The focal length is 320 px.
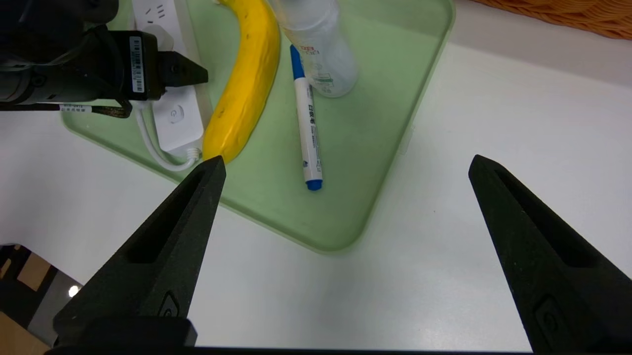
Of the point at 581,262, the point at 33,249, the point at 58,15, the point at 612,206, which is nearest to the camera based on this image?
the point at 581,262

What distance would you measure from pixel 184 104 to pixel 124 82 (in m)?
0.066

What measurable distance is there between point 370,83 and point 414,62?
0.044 metres

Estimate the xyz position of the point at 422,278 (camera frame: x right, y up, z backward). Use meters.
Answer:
(0.087, -0.083, -0.267)

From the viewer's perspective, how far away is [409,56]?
0.986 feet

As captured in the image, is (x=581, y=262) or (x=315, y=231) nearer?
(x=581, y=262)

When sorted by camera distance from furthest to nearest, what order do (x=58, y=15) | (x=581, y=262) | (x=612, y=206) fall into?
(x=612, y=206) > (x=58, y=15) > (x=581, y=262)

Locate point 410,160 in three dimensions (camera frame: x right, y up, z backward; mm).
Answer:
(82, 17, -286)

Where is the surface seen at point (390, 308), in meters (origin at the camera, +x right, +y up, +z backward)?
(0.061, -0.108, -0.269)

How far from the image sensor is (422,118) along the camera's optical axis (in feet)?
0.953

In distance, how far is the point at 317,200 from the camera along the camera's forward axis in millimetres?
296

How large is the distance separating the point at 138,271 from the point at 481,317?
0.265m

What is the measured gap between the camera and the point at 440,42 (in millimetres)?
296

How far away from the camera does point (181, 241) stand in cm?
8.1

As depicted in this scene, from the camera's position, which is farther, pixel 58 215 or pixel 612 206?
pixel 58 215

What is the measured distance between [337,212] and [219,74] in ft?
0.642

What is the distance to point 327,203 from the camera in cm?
29.4

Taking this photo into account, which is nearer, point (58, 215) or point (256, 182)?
point (256, 182)

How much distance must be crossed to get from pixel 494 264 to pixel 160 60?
31.7 cm

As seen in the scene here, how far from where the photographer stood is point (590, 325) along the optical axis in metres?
0.059

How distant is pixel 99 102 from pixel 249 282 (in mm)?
204

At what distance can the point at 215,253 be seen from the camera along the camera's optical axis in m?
0.311

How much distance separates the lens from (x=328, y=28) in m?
0.210
